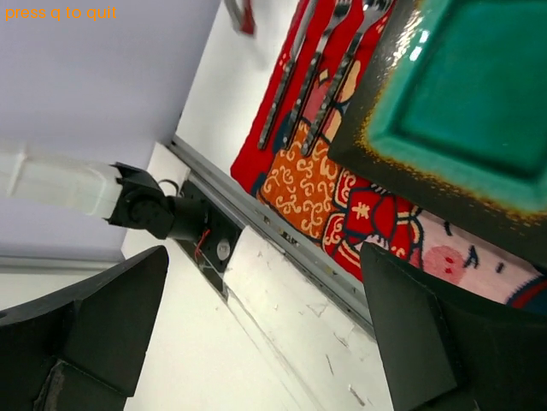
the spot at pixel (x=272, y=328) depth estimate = 383 mm
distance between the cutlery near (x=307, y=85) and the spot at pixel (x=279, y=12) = 163 mm
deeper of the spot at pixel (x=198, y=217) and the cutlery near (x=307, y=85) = the spot at pixel (x=198, y=217)
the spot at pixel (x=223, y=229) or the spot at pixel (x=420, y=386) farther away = the spot at pixel (x=223, y=229)
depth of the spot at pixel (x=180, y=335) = 534 mm
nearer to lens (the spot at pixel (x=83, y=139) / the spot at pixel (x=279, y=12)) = the spot at pixel (x=279, y=12)
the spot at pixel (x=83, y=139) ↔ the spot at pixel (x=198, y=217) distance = 330 mm
